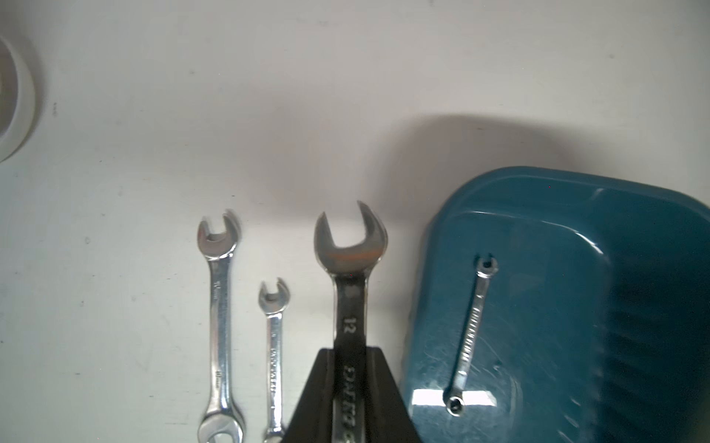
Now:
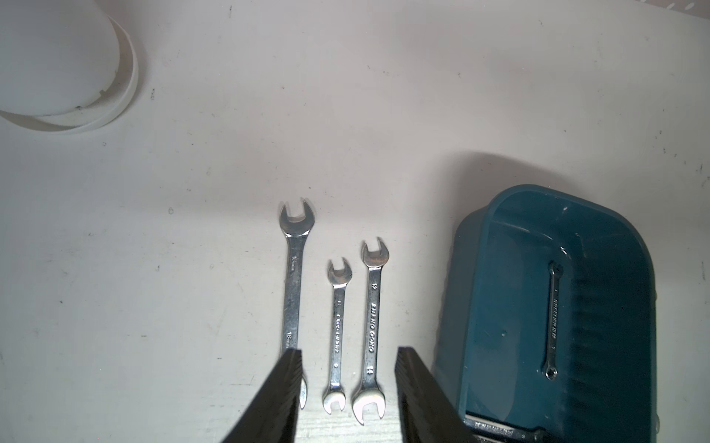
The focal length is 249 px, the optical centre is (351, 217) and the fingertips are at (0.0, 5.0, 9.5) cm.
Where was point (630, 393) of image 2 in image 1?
out of view
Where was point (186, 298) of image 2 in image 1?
[112, 334]
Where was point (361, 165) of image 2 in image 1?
[295, 157]
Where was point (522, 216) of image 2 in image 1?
[519, 203]
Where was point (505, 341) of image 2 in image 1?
[500, 375]
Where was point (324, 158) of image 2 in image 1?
[248, 155]
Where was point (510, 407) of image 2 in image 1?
out of view
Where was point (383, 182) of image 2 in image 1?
[323, 176]
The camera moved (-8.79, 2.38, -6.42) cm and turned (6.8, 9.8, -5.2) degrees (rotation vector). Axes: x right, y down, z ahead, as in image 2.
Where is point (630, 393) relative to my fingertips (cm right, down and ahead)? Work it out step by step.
Match in image 1: out of view, so can't triangulate
Depth ≈ 20.3 cm
Right of the camera ≈ 22.9 cm
Down from the camera ≈ 13.5 cm
Offset = (right, down, depth) - fingertips = (22.9, 13.5, 20.3) - (0.0, 5.0, 9.5) = (22.9, 8.5, 10.8) cm
Between the fingers? no
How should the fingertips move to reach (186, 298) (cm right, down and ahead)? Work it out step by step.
Match in image 1: (112, 334)
Lens distortion: small
Corrected for the turn = (112, 334) rotated by (-6.8, -9.8, 5.2) degrees = (-26, 373)
Disparity in x = -26 - 186 = -212 px
Pixels from centre = -26 - 351 = -377 px
Depth = (focal length × move right - pixels from centre × move ahead) / disparity = (249 × (-8.79) - (-377) × (-6.42)) / (-212) = (-2188.71 - 2420.34) / (-212) = -4609.05 / (-212) = 21.7 cm
Right of the camera ≈ -14.4 cm
Down from the camera ≈ 6.7 cm
Offset = (right, down, depth) - fingertips = (-14.4, 6.7, 21.7) - (0.0, 5.0, 9.5) = (-14.4, 1.7, 12.2) cm
Between the fingers? no
